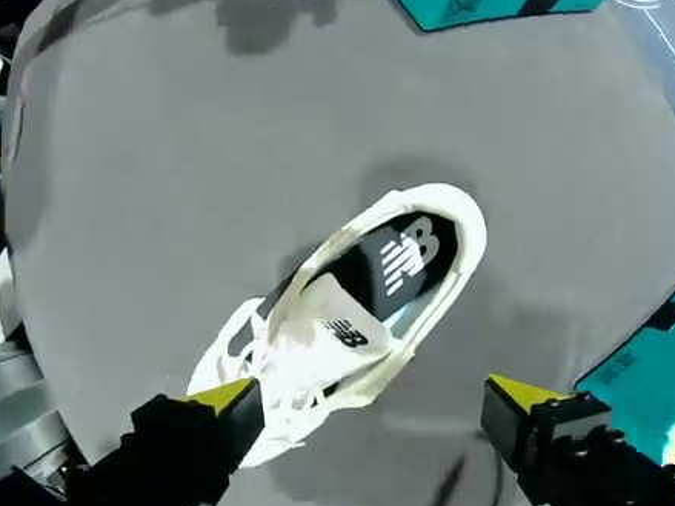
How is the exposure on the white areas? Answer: Bright and somewhat overexposed
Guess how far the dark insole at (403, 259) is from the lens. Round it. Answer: Roughly 23 cm.
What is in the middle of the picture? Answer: A white New Balance shoe
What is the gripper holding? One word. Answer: Nothing
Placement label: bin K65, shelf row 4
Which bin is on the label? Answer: K65
